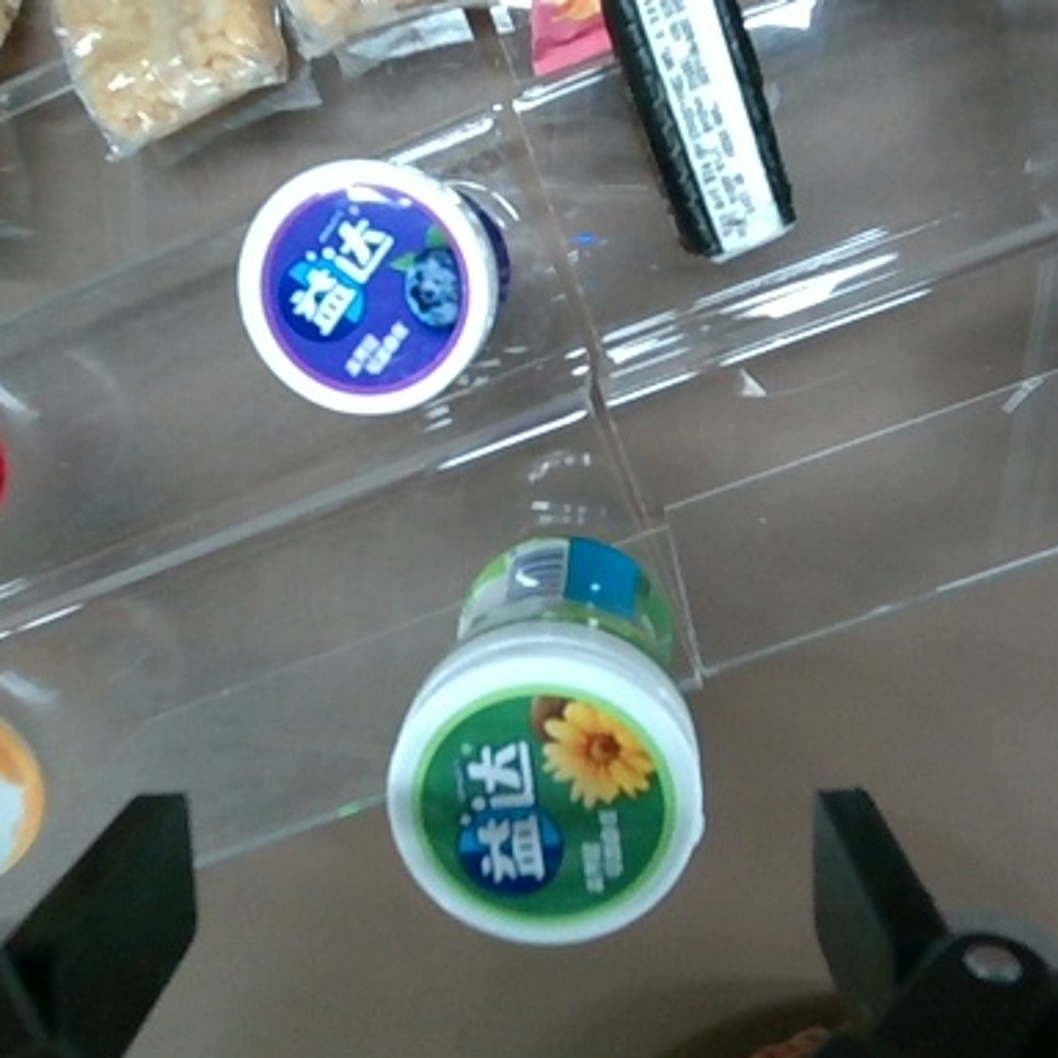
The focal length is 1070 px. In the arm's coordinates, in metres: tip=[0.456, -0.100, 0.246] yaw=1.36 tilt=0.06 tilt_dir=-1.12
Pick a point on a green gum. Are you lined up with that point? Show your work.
Green gum: pixel (546, 781)
Where the gripper would land: (529, 728)
Error right in the picture ~ 0.002 m
Error up in the picture ~ -0.010 m
Picture right, in the arm's axes = (cos(yaw), sin(yaw)) = (cos(1.36), sin(1.36)) = (0.209, 0.978)
Picture up, in the arm's axes = (-sin(yaw), cos(yaw)) = (-0.978, 0.209)
Move = error right * picture right + error up * picture up = 0.002 * (0.209, 0.978) + (-0.010) * (-0.978, 0.209) = (0.010, 0.000) m
Goal = tip + move = (0.456, -0.100) + (0.010, 0.000) = (0.466, -0.100) m
Distance to move = sqrt(0.010**2 + 0.000**2) = 0.010 m
Lined up (within 0.02 m)? 0.010 < 0.02, so yes
